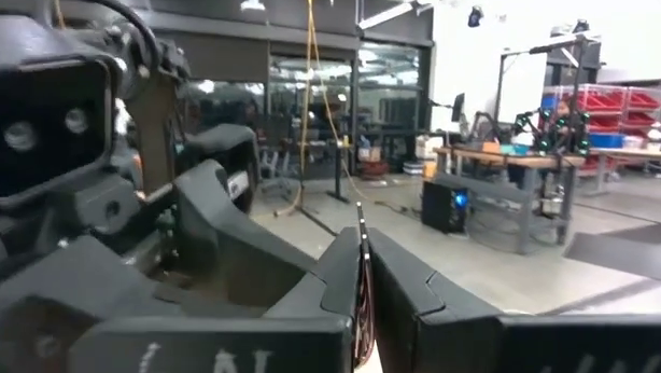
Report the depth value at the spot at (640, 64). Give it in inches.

The spot at (640, 64) sits 188.3 in from the camera.

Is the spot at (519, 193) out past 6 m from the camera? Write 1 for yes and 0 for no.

0

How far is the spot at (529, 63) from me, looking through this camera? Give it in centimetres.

The spot at (529, 63) is at a depth of 400.9 cm.

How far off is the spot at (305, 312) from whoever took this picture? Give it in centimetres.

The camera sees the spot at (305, 312) at a depth of 6.0 cm.

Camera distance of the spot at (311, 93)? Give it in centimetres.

Measured from the camera, the spot at (311, 93) is 477.0 cm away.

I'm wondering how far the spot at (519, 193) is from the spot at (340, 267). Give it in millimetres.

The 3D distance between the spot at (340, 267) and the spot at (519, 193) comes to 3396 mm.

